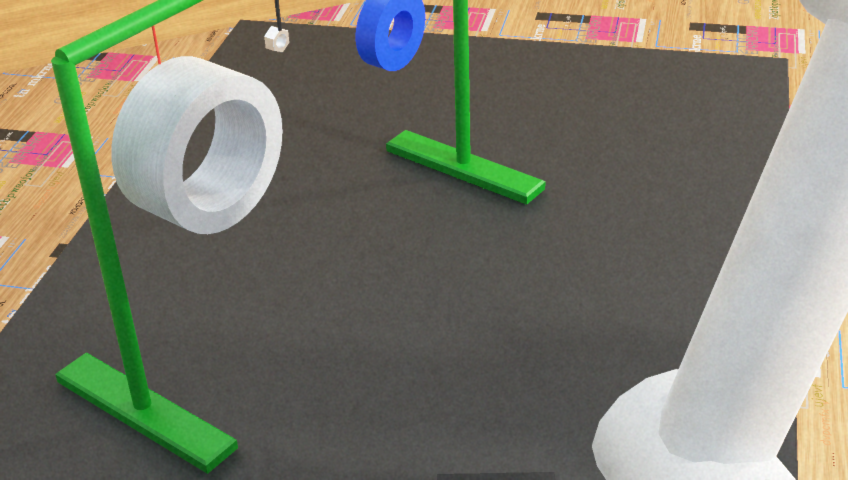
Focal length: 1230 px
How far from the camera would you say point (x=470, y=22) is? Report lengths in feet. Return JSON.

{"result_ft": 9.8}

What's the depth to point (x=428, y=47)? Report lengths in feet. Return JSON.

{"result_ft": 4.4}

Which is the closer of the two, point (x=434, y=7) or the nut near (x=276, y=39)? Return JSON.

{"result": "nut near (x=276, y=39)"}

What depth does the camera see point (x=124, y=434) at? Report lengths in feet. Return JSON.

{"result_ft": 2.9}

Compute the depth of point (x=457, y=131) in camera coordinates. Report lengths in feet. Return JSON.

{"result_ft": 3.7}

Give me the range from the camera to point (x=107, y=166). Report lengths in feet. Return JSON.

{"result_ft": 8.2}

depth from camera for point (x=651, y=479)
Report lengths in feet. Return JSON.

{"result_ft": 2.1}

